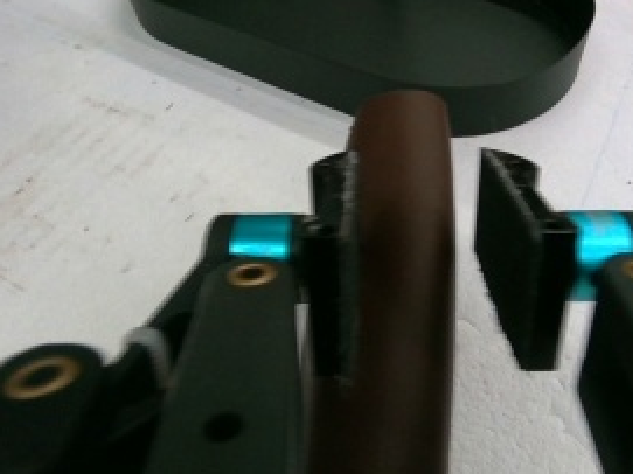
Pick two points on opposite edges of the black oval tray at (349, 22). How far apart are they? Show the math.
Actual size ≈ 24.5 cm
Opposite edges: (157, 38), (585, 38)
Apparent size = 585 - 157 = 428 px
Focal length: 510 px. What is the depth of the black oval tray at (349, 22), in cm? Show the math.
Depth = focal length * actual size / apparent size = 510 * 24.5 / 428 = 29.2 cm
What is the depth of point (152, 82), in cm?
28.1
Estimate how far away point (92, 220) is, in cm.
22.0
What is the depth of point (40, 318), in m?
0.191
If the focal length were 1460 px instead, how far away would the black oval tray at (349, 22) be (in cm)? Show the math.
Depth = focal length * actual size / apparent size = 1460 * 24.5 / 428 = 83.6 cm
